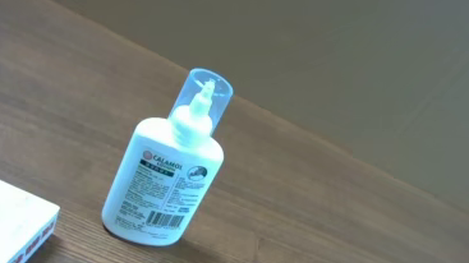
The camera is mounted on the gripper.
the label located at 170,183 aperture needed (inches) = 2
the label located at 170,183 distance to camera (inches) = 11
